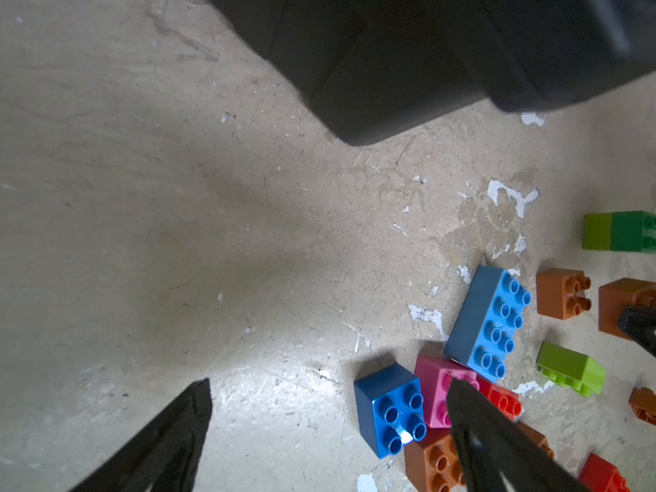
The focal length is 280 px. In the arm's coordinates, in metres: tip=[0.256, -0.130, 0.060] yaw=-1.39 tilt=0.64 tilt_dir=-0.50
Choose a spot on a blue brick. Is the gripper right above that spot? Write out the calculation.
Blue brick: pixel (389, 397)
Going straight down, the gripper lands at: (291, 347)
Gap right in the picture: about 0.047 m
Gap up in the picture: about -0.025 m
Picture right, in the arm's axes = (cos(yaw), sin(yaw)) = (cos(-1.39), sin(-1.39)) = (0.180, -0.984)
Picture up, in the arm's axes = (-sin(yaw), cos(yaw)) = (0.984, 0.180)
Move = gap right * picture right + gap up * picture up = 0.047 * (0.180, -0.984) + (-0.025) * (0.984, 0.180) = (-0.016, -0.051) m
Goal = tip + move = (0.256, -0.130) + (-0.016, -0.051) = (0.240, -0.181) m
Length of the move = sqrt((-0.016)^2 + (-0.051)^2) = 0.053 m
Lined up (within 0.02 m)? 0.053 >= 0.02, so no
